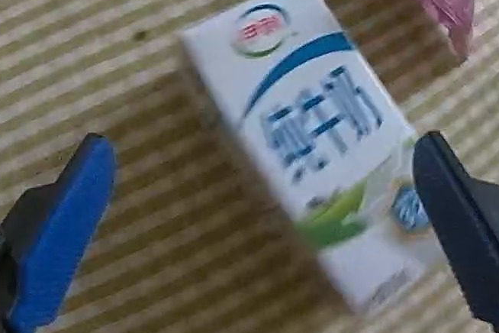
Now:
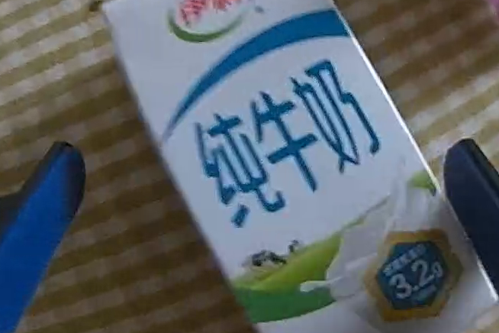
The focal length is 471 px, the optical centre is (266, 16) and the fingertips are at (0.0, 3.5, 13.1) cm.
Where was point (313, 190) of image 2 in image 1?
[342, 153]
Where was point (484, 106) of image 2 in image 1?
[439, 103]
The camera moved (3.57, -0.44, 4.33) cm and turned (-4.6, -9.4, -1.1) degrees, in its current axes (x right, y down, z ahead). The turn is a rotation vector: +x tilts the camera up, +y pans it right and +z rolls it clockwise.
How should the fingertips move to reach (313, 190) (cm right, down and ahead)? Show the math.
In image 1: (342, 153)
Lens distortion: small
With the camera's turn undone = (342, 153) rotated by (4.6, 9.4, 1.1) degrees = (419, 120)
Disparity in x = 419 − 313 = 106 px
Pixels from centre = 419 − 266 = 153 px
Depth = (focal length × move right − pixels from centre × move ahead) / disparity = (471 × 3.57 − 153 × 4.33) / 106 = (1681.47 − 662.49) / 106 = 1018.98 / 106 = 9.6 cm
Right of the camera ≈ 1.0 cm
Down from the camera ≈ 3.7 cm
Offset = (right, down, depth) − fingertips = (1.0, 3.7, 9.6) − (0.0, 3.5, 13.1) = (1.0, 0.2, -3.5) cm
Between the fingers? maybe
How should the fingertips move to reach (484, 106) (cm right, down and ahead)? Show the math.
In image 1: (439, 103)
Lens distortion: too large to triangulate
Depth by eye ≈ 13.7 cm
Right of the camera ≈ 7.0 cm
Down from the camera ≈ 2.9 cm
Offset = (right, down, depth) − fingertips = (7.0, 2.9, 13.7) − (0.0, 3.5, 13.1) = (7.0, -0.6, 0.6) cm
Between the fingers? no
